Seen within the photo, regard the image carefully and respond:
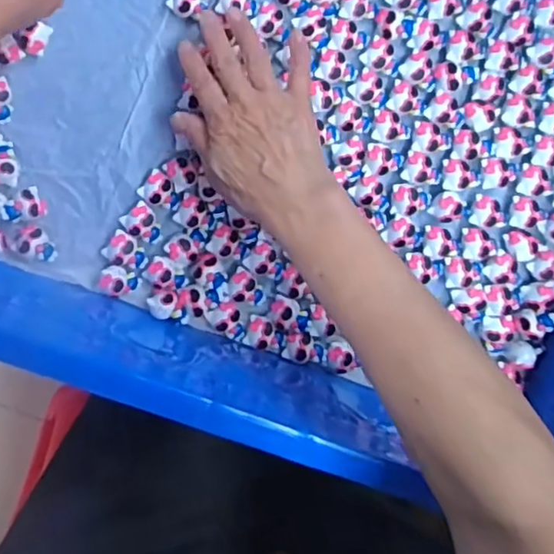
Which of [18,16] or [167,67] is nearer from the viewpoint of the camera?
[18,16]

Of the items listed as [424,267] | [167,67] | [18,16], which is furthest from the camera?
[424,267]

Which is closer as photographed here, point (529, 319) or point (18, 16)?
point (18, 16)

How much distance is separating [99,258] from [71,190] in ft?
0.194

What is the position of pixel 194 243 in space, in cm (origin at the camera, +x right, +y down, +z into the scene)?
(-6.8, -3.2, 48.2)

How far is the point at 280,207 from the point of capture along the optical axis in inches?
15.12

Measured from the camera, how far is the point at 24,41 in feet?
1.393

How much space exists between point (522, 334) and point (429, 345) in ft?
0.742

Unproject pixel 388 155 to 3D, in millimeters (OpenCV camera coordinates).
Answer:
(87, -103, 483)

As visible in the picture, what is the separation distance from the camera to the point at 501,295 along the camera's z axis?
525 mm

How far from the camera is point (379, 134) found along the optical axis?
484 millimetres

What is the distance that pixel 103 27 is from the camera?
1.444 ft

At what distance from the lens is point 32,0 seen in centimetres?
34.3

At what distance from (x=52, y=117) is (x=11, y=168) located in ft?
0.172

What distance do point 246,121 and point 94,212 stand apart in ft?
0.520

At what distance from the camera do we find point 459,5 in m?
0.478

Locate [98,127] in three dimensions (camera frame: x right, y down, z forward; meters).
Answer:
(-0.144, -0.124, 0.459)

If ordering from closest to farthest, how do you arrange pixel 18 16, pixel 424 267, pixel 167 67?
1. pixel 18 16
2. pixel 167 67
3. pixel 424 267

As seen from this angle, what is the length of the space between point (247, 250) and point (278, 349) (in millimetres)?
85

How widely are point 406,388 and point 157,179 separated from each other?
24.1cm

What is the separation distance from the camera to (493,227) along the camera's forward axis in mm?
520

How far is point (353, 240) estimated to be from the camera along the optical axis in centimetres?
37.1
